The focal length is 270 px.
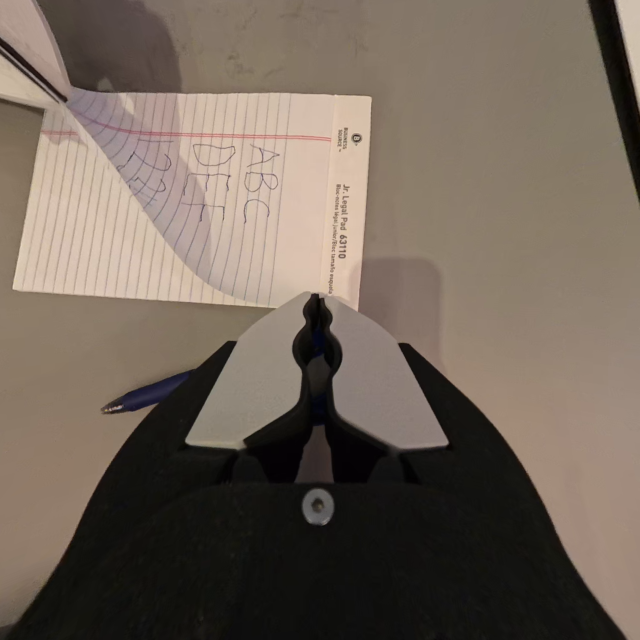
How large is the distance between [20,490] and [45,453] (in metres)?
0.024

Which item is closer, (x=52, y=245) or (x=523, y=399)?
(x=523, y=399)

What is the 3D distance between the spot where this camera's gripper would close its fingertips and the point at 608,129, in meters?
0.187

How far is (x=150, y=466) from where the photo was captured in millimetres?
58

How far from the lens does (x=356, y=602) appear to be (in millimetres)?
38

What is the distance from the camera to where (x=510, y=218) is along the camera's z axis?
149 mm

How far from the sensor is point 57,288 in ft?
0.529

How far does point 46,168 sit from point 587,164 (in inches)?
12.60

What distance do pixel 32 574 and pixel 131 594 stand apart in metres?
0.198

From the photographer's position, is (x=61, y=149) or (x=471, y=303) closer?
(x=471, y=303)

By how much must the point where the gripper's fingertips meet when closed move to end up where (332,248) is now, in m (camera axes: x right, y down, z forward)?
(0.007, -0.031, 0.010)

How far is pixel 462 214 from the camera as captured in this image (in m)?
0.151

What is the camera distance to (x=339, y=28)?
0.543 feet

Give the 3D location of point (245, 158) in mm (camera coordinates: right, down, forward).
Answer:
(-45, -97, 161)

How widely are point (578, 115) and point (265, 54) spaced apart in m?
0.187

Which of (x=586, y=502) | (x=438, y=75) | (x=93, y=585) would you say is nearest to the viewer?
(x=93, y=585)

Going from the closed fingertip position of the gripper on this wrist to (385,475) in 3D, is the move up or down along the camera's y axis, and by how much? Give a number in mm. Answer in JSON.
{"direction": "down", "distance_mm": 43}

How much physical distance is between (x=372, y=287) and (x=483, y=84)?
13.6cm

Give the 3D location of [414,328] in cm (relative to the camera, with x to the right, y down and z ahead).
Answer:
(5.2, 0.4, 14.7)

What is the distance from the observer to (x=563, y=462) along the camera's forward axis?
0.446ft

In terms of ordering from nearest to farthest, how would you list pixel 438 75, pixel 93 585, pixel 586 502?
pixel 93 585
pixel 586 502
pixel 438 75

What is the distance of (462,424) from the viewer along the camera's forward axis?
68 mm

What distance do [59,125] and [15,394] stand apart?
169 mm

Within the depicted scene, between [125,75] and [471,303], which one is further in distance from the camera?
[125,75]

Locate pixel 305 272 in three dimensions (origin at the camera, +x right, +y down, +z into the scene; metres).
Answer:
(-0.008, -0.027, 0.152)

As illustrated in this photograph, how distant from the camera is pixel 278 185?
0.158m

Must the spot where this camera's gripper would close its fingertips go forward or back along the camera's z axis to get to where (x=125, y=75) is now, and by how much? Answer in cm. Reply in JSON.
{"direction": "forward", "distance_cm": 3.0}
